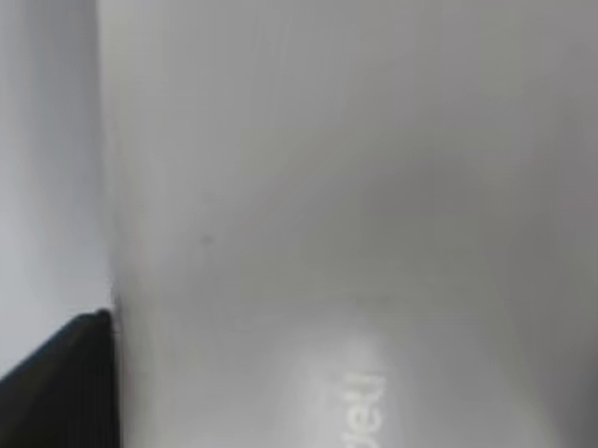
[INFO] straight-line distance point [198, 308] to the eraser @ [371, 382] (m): 0.022
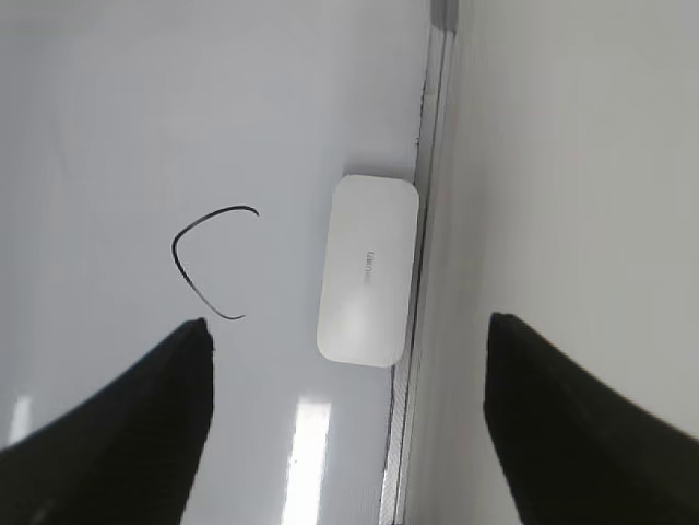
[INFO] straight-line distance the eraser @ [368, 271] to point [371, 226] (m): 0.033
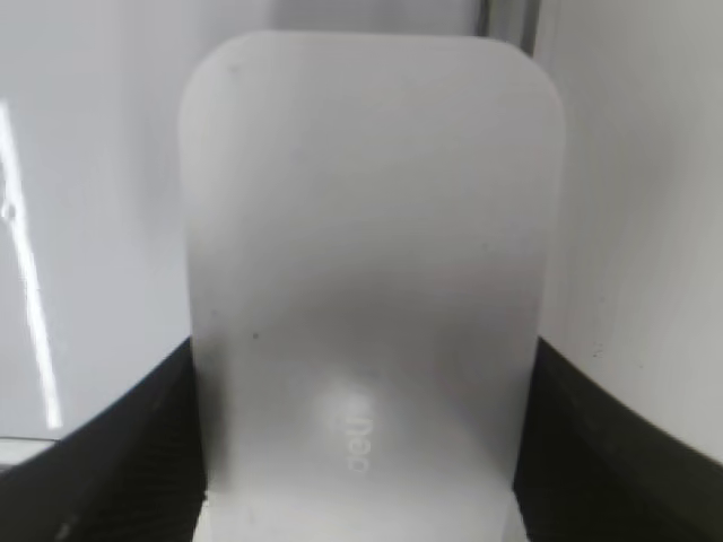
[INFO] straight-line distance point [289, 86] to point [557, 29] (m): 0.100
